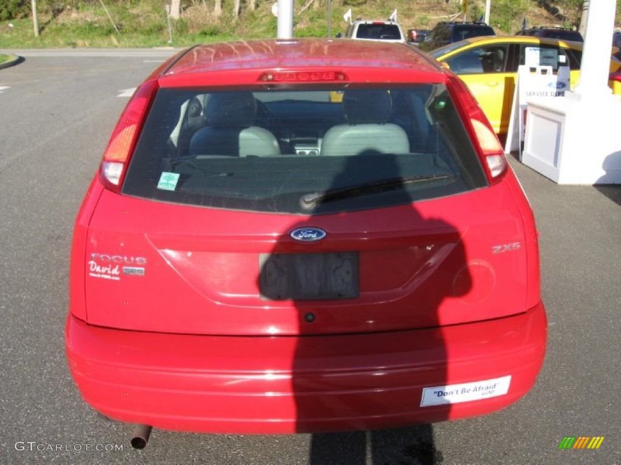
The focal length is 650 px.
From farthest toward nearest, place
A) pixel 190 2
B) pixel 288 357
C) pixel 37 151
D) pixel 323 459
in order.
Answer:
pixel 190 2 → pixel 37 151 → pixel 323 459 → pixel 288 357

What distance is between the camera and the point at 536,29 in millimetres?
23438

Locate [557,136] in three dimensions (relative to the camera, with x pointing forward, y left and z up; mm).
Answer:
(7387, -2812, 1097)

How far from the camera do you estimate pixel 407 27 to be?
40719 millimetres

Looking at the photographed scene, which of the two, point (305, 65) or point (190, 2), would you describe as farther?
point (190, 2)

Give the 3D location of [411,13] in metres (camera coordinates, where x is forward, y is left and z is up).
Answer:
(43.66, -6.81, 14.82)

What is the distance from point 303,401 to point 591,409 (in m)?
1.70

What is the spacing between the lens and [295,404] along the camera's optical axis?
2328 mm

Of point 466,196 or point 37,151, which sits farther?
point 37,151

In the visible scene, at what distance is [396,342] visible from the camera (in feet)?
7.90

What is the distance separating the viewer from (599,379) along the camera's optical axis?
11.4 ft

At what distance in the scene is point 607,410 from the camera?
3.21 metres

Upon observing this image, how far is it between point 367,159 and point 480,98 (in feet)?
24.3

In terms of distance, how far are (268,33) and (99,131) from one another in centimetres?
3309

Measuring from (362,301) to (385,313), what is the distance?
99 millimetres

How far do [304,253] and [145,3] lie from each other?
2032 inches

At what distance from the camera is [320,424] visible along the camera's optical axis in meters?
2.38

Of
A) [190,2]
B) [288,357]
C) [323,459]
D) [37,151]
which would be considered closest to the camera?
[288,357]

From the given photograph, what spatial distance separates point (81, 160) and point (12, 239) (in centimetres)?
312

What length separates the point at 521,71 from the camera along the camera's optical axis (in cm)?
884

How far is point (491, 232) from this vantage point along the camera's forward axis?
8.11 ft

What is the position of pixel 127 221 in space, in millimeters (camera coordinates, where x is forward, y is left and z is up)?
(2416, 684, 40)

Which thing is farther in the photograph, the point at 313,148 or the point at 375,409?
the point at 313,148
